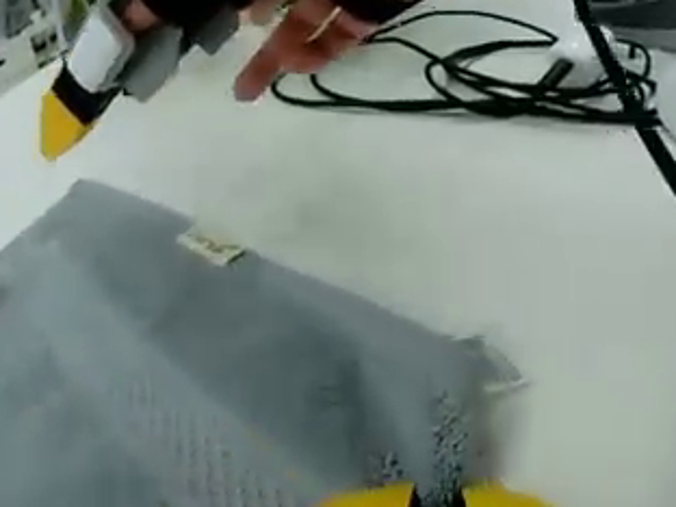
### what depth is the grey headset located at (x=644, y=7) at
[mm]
The grey headset located at (x=644, y=7) sits about 314mm away.

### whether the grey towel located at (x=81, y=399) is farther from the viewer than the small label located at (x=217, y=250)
No

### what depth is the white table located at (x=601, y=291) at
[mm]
It's 163mm away.

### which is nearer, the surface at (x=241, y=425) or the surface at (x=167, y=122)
Closer: the surface at (x=241, y=425)

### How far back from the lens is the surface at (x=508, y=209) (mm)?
Around 208mm.

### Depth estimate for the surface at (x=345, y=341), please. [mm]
Somewhere near 161mm.

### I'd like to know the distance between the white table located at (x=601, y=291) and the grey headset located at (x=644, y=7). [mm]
My estimate is 337mm.

